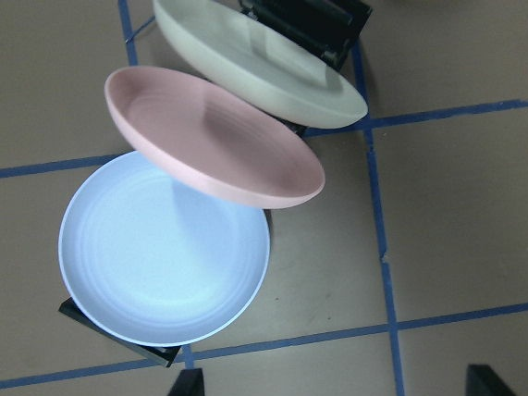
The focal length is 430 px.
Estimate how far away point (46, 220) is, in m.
0.475
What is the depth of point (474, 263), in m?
0.505
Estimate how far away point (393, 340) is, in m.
0.512
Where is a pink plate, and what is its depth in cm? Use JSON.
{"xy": [210, 139], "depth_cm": 37.8}
